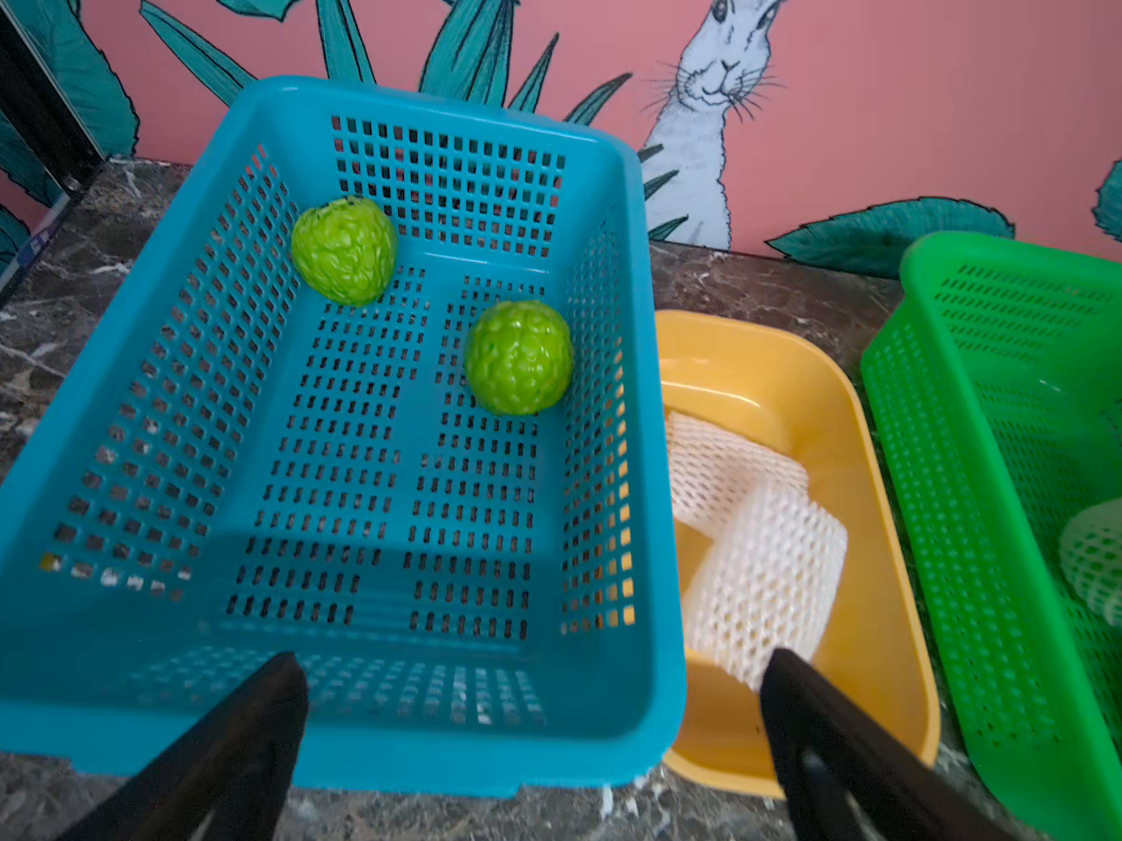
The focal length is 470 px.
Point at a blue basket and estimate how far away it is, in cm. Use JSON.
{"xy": [86, 692], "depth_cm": 15.8}
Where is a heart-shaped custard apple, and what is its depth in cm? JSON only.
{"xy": [346, 249], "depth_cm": 30.9}
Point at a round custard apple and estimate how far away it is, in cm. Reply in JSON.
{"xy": [519, 356], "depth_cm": 28.2}
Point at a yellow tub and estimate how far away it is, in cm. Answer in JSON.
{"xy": [880, 582], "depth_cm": 25.8}
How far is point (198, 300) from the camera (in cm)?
25.6
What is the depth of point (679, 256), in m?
0.436
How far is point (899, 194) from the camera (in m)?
0.430
